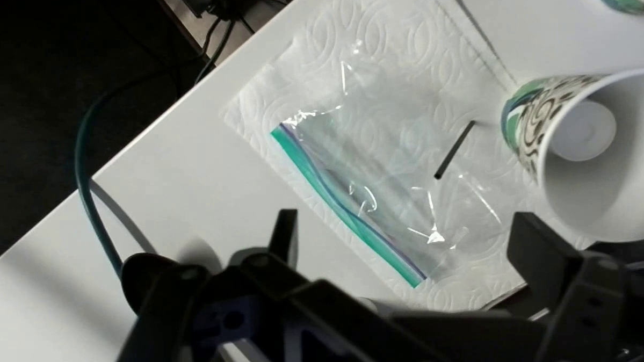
Depth reading at the counter seen at (197,186) in inches? Tell me briefly.
Answer:
I'd estimate 13.8in.
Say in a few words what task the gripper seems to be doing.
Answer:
handling a plastic bag
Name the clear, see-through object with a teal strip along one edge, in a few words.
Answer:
resealable plastic bag
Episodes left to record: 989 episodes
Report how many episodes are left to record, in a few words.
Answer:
989 episodes
What depth does the camera see pixel (38,301) at in inches? Tell me briefly.
Answer:
Estimated at 16.9in.
Which is farther out, pixel (458,129) or pixel (14,69)? Tell me briefly.
Answer:
Probably pixel (14,69).
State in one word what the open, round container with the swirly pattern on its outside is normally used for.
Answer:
drinking
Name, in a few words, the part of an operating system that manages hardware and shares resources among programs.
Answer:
the kernel
